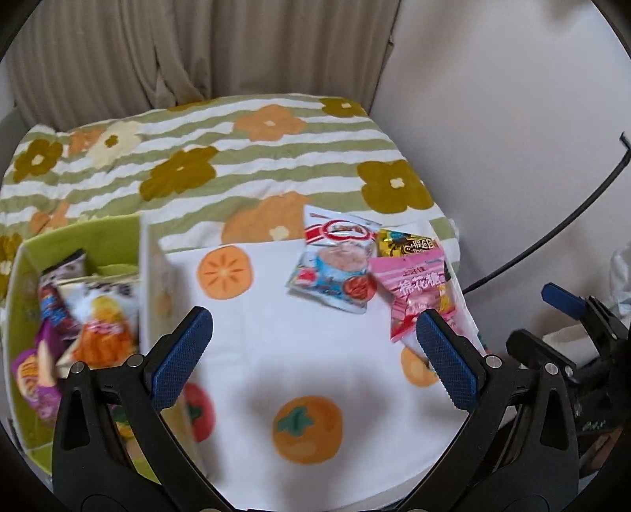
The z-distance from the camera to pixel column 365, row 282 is 31.5 centimetres.
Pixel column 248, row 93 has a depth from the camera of 106.0 centimetres.
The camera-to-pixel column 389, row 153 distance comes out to 86.2 centimetres.
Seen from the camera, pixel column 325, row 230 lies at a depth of 32.2 centimetres.
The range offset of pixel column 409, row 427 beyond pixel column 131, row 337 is 7.9 centimetres.
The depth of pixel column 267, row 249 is 36.3 centimetres.
